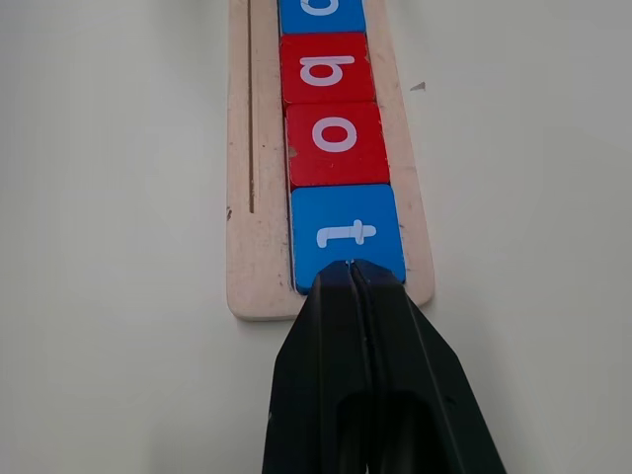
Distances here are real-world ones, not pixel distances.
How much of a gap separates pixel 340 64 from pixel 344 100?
0.050 feet

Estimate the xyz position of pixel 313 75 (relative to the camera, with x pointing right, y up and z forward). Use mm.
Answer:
(1, 57, 138)

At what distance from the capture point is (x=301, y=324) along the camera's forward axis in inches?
2.95

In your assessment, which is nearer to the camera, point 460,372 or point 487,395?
point 460,372

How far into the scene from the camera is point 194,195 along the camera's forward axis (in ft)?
0.436

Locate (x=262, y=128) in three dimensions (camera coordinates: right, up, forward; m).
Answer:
(-0.017, 0.038, 0.137)

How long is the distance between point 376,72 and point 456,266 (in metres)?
0.078

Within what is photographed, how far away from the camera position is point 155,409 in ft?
0.368

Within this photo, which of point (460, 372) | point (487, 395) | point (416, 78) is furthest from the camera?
point (416, 78)

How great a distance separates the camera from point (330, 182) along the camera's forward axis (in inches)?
4.90

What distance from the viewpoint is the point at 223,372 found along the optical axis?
115mm

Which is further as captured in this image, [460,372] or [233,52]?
[233,52]

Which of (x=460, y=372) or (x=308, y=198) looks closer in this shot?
(x=460, y=372)

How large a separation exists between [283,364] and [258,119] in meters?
0.097

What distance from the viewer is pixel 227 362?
0.116 m

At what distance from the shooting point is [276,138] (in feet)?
0.445

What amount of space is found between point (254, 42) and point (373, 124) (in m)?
0.059

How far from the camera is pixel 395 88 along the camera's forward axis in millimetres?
148

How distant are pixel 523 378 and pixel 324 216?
0.259 ft

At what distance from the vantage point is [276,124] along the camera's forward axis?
13.7 centimetres

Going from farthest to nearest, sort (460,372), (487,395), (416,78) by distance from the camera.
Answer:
(416,78) → (487,395) → (460,372)

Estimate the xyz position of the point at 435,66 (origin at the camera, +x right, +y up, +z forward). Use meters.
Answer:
(0.050, 0.068, 0.156)

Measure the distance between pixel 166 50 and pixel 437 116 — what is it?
0.109m
